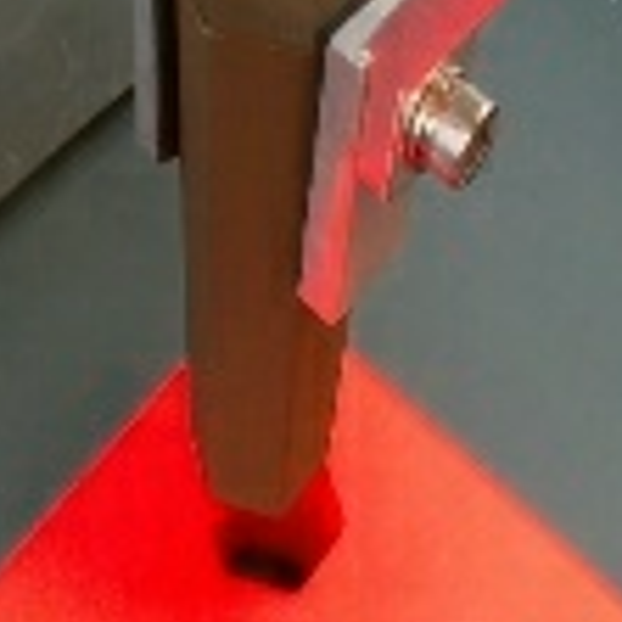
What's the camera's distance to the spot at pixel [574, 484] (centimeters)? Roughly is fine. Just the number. 29
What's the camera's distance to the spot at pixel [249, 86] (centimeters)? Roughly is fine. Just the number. 12
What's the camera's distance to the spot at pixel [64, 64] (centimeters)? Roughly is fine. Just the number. 33
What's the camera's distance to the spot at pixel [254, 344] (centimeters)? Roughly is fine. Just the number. 15
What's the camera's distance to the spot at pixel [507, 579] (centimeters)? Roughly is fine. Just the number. 22
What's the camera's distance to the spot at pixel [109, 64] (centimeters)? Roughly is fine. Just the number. 35
